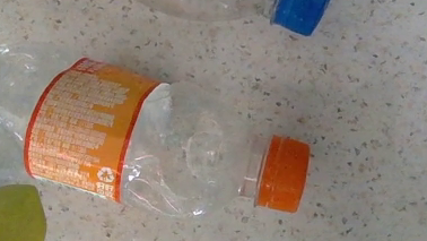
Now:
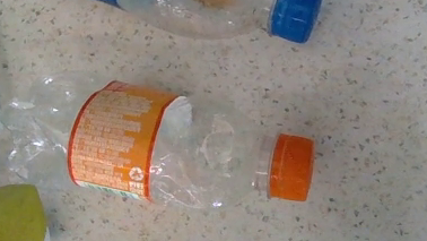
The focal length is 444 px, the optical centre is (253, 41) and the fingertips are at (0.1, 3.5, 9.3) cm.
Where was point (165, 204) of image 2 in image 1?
[137, 208]
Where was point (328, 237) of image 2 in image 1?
out of view
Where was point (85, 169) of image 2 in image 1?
[44, 164]
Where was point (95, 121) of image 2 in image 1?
[59, 110]
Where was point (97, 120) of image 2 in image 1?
[62, 108]
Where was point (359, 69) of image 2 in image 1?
[363, 66]
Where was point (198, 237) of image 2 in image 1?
[169, 233]
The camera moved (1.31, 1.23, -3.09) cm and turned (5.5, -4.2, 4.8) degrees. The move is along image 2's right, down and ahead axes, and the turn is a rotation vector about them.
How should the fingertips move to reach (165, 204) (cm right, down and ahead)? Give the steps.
Same point in image 1: (137, 208)
Lens distortion: small
Corrected for the turn = (137, 208) rotated by (-5.5, 4.2, -4.8) degrees = (183, 264)
Parallax in y = 264 − 204 = 60 px
Pixels from centre = 264 − 41 = 223 px
Depth = (focal length × move down − pixels from centre × move ahead) ÷ parallax = (444 × 1.23 − 223 × (-3.09)) ÷ 60 = (546.12 − (-689.07)) ÷ 60 = 1235.19 ÷ 60 = 20.6 cm
Right of the camera = (x − centre x) × depth ÷ focal length = (165 − 253) × 20.6 ÷ 444 = -4.1 cm
Down from the camera = (y − centre y) × depth ÷ focal length = (204 − 41) × 20.6 ÷ 444 = 7.6 cm
Offset = (right, down, depth) − fingertips = (-4.1, 7.6, 20.6) − (0.1, 3.5, 9.3) = (-4.2, 4.1, 11.3) cm
Would closing now pinch that exact spot? no
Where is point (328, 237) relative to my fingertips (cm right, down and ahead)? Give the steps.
Same point in image 1: out of view, so can't triangulate
Depth ≈ 23.5 cm
Right of the camera = (x − centre x) × depth ÷ focal length = (328 − 253) × 23.5 ÷ 444 = 4.0 cm
Down from the camera = (y − centre y) × depth ÷ focal length = (237 − 41) × 23.5 ÷ 444 = 10.4 cm
Offset = (right, down, depth) − fingertips = (4.0, 10.4, 23.5) − (0.1, 3.5, 9.3) = (3.9, 6.9, 14.2) cm
Would closing now pinch that exact spot? no
